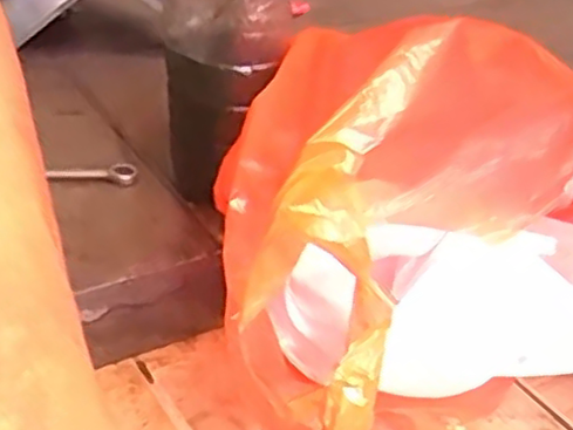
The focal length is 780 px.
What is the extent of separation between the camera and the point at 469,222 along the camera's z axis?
41.6 cm

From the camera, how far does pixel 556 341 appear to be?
45.1 centimetres

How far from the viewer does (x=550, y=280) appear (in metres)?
0.440

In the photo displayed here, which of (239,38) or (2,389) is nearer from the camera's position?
(2,389)

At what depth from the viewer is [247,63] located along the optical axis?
54.6cm

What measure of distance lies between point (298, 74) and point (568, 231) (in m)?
0.211

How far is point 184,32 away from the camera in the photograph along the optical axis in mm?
569

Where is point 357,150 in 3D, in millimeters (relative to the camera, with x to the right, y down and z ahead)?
(43, -38, 467)

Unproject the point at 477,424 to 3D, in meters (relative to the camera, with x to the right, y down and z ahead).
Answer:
(0.107, 0.118, 0.426)

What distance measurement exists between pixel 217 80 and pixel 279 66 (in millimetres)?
45

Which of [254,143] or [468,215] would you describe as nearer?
[468,215]

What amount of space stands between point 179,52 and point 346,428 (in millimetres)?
330

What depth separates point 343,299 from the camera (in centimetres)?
44.9

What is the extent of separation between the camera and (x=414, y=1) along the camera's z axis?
1295 millimetres

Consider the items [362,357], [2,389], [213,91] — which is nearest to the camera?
[2,389]

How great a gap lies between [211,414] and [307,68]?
246 mm

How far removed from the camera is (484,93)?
46.3 centimetres

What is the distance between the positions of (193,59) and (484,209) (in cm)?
25.3

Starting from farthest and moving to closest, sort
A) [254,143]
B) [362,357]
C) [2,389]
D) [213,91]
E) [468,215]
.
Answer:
[213,91] → [254,143] → [468,215] → [362,357] → [2,389]

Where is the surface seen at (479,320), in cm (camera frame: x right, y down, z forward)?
(12.5, 6.8, 49.4)

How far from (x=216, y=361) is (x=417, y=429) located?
141 mm

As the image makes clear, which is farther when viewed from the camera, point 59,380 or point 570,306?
point 570,306

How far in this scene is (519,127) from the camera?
44.0 centimetres
